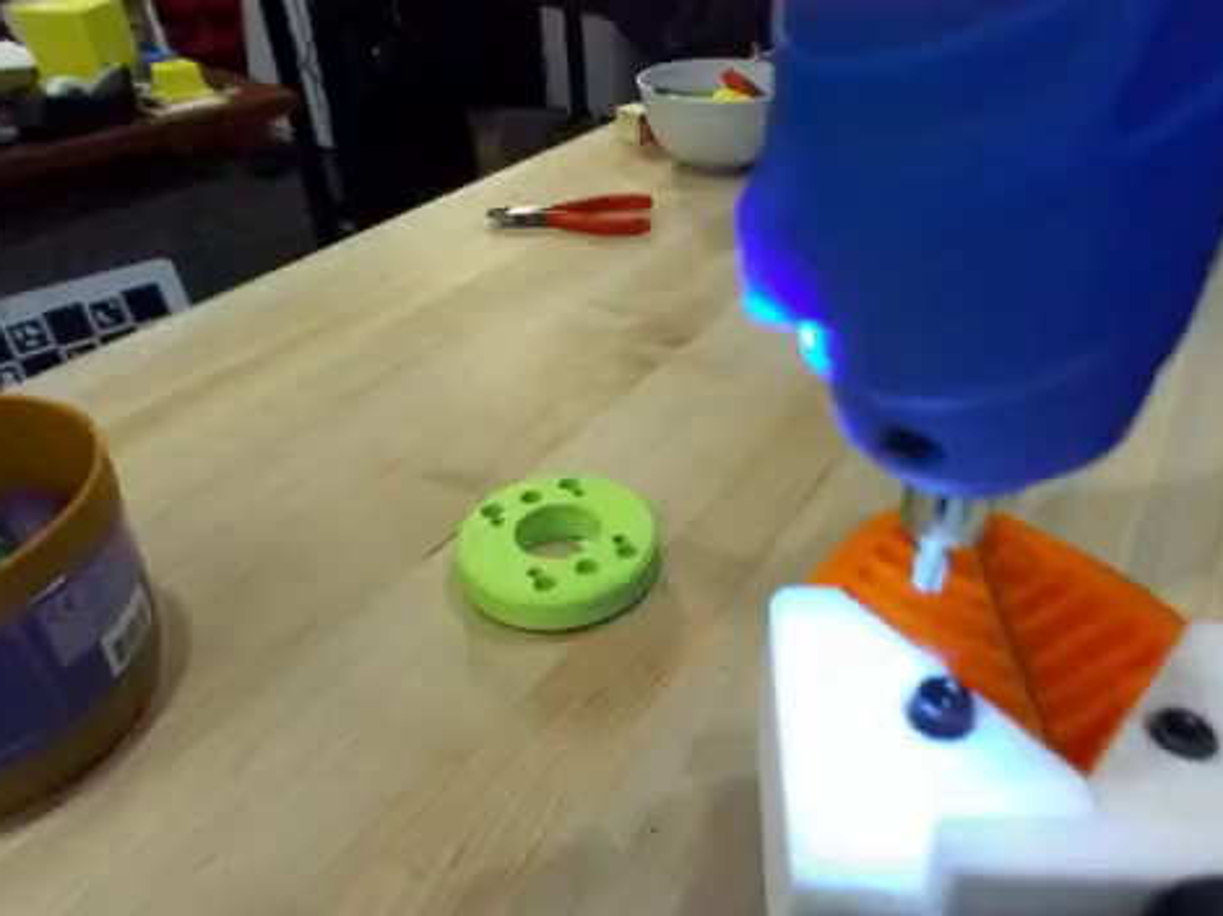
the green disc seen at (558, 552) how wide
1) 2 inches 2) 4 inches
Answer:
2
whats closer to the camera the green disc seen at (558, 552) or the blue bucket seen at (6, 625)
1) the green disc 2) the blue bucket
Answer:
2
what is distance between the blue bucket seen at (6, 625) and the white bowl seen at (703, 113)
1) 26 inches 2) 17 inches
Answer:
1
